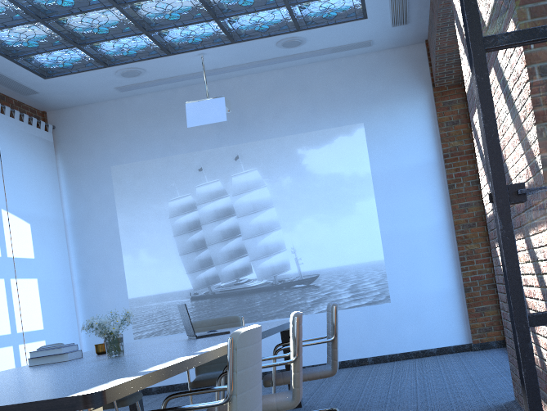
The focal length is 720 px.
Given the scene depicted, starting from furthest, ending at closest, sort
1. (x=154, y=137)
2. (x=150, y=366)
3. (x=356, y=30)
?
(x=154, y=137) > (x=356, y=30) > (x=150, y=366)

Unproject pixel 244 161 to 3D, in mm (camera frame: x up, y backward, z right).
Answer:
(573, -9703, -372)

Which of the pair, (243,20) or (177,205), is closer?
(243,20)

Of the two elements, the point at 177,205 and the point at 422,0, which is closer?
the point at 422,0

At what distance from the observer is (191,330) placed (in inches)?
221

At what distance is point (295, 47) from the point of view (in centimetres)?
899

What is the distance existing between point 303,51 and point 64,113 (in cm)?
346

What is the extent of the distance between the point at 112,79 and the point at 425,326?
4993 millimetres

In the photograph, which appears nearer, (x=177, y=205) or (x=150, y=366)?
(x=150, y=366)

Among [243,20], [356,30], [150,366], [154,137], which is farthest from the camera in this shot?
[154,137]

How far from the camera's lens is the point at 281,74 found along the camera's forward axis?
31.9 feet

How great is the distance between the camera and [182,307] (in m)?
5.70

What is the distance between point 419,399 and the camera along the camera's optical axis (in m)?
5.99

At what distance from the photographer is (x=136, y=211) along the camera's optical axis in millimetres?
9919

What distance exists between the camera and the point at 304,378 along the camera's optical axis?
5.64 meters

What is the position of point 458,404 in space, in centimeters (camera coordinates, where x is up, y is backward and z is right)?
(-154, -546, 143)

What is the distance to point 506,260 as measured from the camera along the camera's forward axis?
6.76 feet

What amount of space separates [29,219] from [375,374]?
15.1 feet

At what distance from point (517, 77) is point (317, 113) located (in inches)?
295

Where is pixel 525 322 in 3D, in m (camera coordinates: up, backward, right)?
(-0.34, -2.03, 0.73)

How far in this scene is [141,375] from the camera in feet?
9.39

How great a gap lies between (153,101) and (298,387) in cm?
643

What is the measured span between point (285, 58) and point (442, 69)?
6.46ft
